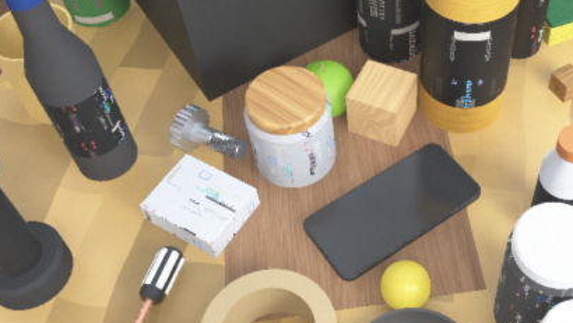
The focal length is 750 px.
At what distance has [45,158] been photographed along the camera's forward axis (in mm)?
799

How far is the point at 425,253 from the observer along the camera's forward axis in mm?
678

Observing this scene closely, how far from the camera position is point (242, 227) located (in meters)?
0.72

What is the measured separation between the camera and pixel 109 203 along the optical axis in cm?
75.6

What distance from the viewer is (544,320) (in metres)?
0.50

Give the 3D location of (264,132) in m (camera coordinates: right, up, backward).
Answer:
(-0.019, 0.026, -0.675)

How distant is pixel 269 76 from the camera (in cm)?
69.7

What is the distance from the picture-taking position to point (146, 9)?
2.907 feet

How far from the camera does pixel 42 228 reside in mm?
706

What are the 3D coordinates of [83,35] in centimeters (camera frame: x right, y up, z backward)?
(-23.5, 14.7, -90.2)

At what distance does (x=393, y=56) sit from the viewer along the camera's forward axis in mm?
803
